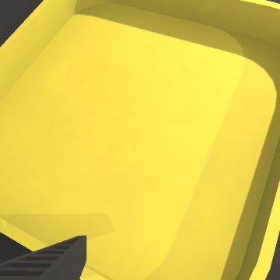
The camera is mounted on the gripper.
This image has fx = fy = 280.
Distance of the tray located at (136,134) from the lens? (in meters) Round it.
It's roughly 0.28 meters from the lens.

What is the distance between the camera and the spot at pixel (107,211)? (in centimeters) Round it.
Roughly 24 centimeters.

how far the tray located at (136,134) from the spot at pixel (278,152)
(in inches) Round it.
roughly 5 inches

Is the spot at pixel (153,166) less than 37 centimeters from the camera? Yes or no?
yes

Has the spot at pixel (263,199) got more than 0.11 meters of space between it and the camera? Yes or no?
yes

